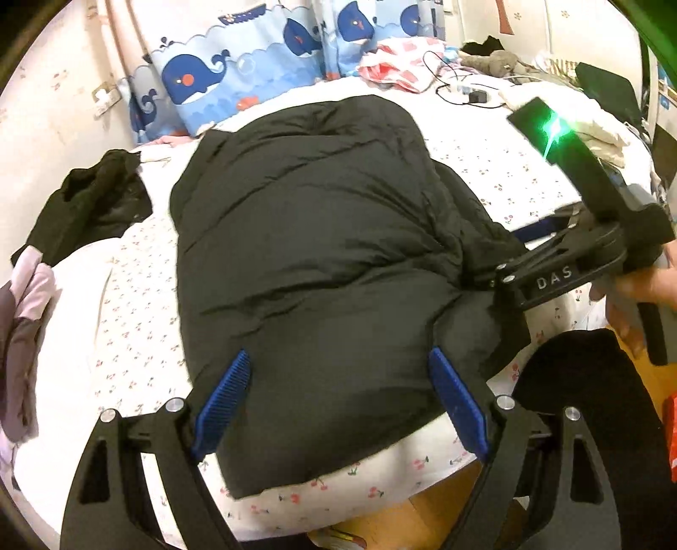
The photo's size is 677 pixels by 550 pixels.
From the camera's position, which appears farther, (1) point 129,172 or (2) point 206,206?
(1) point 129,172

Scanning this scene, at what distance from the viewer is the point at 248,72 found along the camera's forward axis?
75.3 cm

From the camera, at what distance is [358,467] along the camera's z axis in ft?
0.532

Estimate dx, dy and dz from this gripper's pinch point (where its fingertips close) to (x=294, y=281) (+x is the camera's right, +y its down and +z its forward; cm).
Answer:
(-2.3, -3.6, 0.0)

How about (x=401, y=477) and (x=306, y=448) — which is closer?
(x=306, y=448)

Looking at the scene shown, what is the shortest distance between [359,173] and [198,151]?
0.725 ft

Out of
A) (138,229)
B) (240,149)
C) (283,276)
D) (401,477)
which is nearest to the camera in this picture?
(283,276)

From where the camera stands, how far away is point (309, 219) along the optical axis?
0.143 m

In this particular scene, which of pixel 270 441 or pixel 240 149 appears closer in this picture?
pixel 270 441

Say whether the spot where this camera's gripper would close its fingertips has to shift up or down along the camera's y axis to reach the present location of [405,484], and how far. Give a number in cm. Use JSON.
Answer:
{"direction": "down", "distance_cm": 12.8}

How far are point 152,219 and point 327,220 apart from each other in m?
0.639

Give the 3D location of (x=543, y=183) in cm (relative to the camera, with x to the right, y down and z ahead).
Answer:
(29.9, -14.6, 27.6)

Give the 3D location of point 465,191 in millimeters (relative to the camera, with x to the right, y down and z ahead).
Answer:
(138, -101, 250)

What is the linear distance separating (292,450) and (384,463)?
10.8cm

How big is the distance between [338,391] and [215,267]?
10.8 cm

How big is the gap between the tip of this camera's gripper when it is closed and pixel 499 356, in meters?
0.117

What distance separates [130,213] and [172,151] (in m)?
0.356

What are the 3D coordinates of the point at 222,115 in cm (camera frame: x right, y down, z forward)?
(-46.9, -67.5, 81.7)

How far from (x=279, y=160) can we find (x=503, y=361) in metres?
0.219

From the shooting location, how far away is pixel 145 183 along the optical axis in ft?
1.998

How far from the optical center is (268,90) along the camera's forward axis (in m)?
0.843

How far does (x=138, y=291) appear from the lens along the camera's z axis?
14.16 inches

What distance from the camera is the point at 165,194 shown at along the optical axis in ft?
1.988

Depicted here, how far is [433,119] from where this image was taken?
0.497 m

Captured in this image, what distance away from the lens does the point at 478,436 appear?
59 millimetres

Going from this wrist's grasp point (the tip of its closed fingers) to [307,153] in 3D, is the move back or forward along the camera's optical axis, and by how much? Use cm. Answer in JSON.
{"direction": "forward", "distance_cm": 3.9}

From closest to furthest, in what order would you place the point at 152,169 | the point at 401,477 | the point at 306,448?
the point at 306,448 < the point at 401,477 < the point at 152,169
